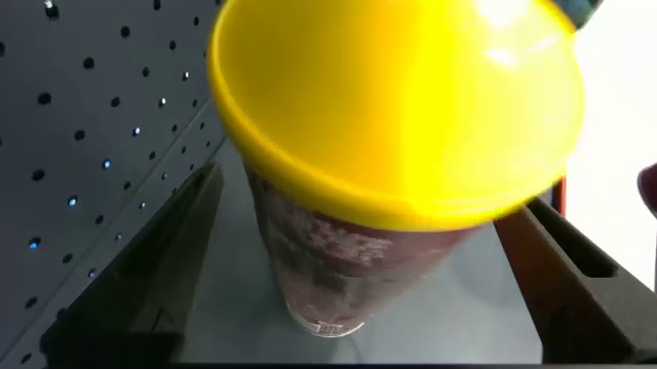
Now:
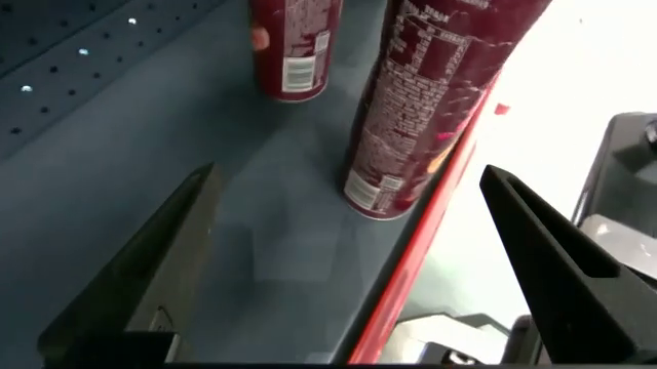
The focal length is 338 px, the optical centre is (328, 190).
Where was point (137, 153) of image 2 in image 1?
out of view
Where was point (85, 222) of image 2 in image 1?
out of view
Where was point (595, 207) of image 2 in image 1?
out of view
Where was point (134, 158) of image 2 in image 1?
out of view
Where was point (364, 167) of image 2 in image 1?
out of view
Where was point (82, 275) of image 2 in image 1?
out of view
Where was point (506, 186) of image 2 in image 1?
on the gripper
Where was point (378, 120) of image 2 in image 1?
out of view
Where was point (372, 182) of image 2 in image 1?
out of view
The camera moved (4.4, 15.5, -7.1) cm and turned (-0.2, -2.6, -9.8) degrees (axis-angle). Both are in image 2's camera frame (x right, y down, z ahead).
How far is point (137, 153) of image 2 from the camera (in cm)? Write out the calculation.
Match in image 1: out of view, so can't triangulate
Depth ≈ 27.2 cm
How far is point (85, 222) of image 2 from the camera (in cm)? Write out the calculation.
Match in image 1: out of view, so can't triangulate
Depth ≈ 24.0 cm
